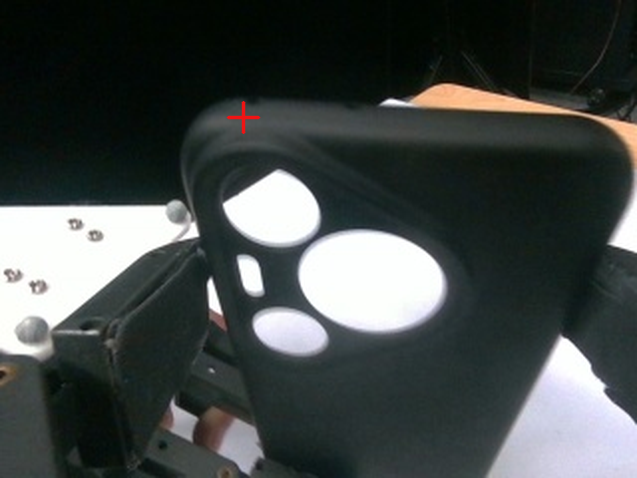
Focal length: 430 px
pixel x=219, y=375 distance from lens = 172 mm
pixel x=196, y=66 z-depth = 986 mm
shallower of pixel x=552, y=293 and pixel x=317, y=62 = Pixel x=552, y=293
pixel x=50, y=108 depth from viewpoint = 830 mm
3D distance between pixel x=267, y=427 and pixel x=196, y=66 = 994 mm
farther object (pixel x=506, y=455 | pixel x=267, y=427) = Pixel x=506, y=455
